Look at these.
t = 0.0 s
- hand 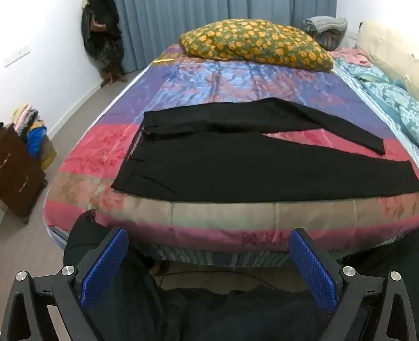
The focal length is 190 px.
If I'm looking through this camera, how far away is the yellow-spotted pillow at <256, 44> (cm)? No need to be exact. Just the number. 96
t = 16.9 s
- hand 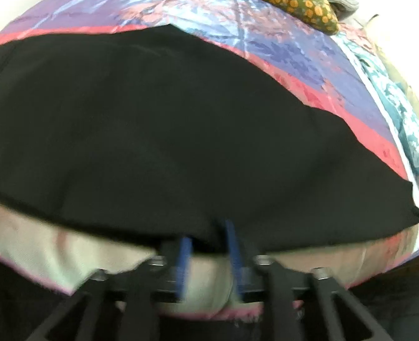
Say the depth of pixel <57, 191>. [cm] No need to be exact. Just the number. 10
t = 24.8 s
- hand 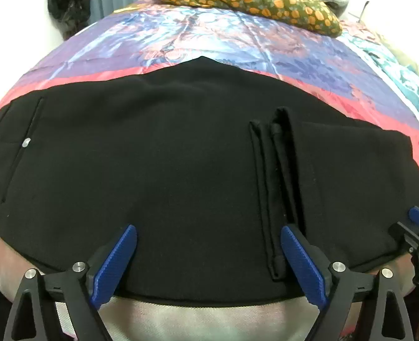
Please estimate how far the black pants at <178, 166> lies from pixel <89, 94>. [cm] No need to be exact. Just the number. 13
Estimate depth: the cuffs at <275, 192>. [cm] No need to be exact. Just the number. 13
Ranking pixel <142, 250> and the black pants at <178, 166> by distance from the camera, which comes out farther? black pants at <178, 166>
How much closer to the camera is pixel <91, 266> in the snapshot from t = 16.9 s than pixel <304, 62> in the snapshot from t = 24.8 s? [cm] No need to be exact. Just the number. 26
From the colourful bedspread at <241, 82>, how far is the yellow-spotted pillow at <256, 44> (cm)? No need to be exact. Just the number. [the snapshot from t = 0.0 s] 40
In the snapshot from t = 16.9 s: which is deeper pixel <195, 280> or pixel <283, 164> pixel <283, 164>
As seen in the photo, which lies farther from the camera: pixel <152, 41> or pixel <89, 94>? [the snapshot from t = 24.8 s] pixel <152, 41>
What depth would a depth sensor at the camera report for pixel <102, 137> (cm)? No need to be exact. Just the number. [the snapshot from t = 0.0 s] 59
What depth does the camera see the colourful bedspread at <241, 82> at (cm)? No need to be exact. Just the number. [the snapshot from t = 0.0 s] 83
